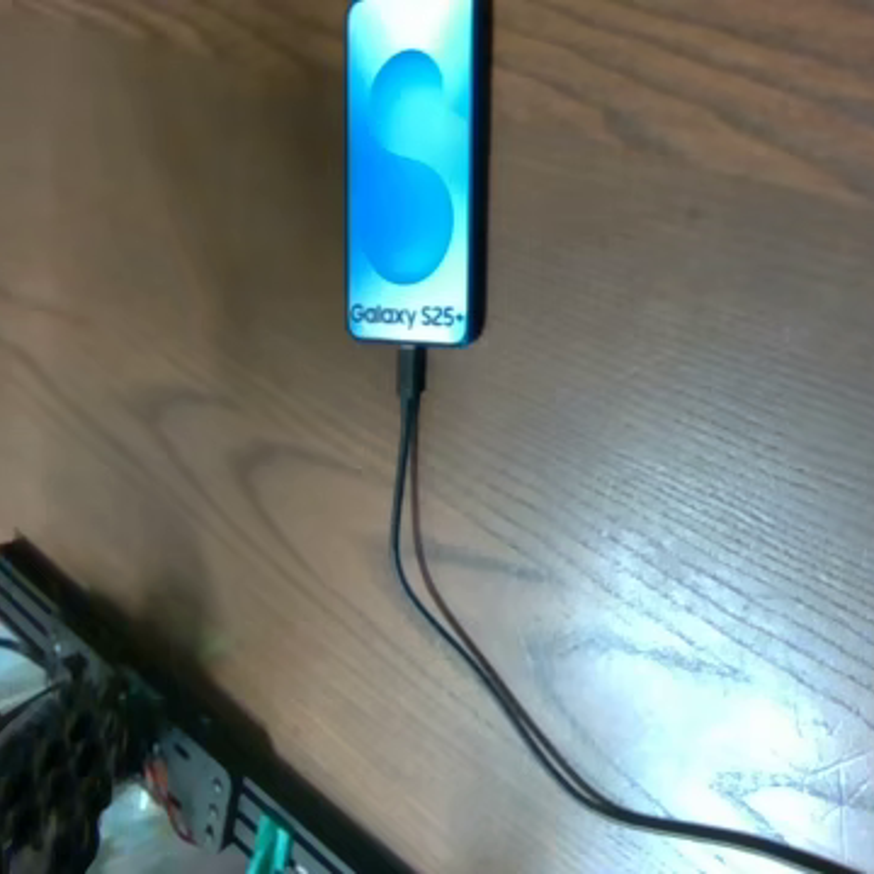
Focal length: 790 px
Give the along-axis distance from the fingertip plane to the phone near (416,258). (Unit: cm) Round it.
It's 29 centimetres.
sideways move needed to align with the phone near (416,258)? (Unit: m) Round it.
That's 0.03 metres to the left.
